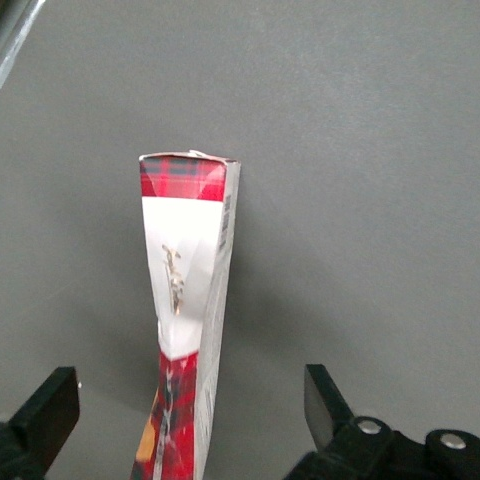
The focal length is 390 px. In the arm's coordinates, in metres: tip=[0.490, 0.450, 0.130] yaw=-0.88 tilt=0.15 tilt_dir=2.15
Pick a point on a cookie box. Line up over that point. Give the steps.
Cookie box: pixel (187, 311)
Where the gripper would land: (200, 343)
Gap right in the picture ≈ -0.005 m
Gap up in the picture ≈ 0.019 m
Picture right, in the arm's axes = (cos(yaw), sin(yaw)) = (cos(-0.88), sin(-0.88)) = (0.637, -0.771)
Picture up, in the arm's axes = (-sin(yaw), cos(yaw)) = (0.771, 0.637)
Move = gap right × picture right + gap up × picture up = -0.005 × (0.637, -0.771) + 0.019 × (0.771, 0.637) = (0.011, 0.016) m
Target = tip + move = (0.490, 0.450) + (0.011, 0.016) = (0.501, 0.466) m
Length of the move = √(0.011² + 0.016²) = 0.019 m
Lined up already (within 0.02 m)? 0.019 < 0.02, so yes
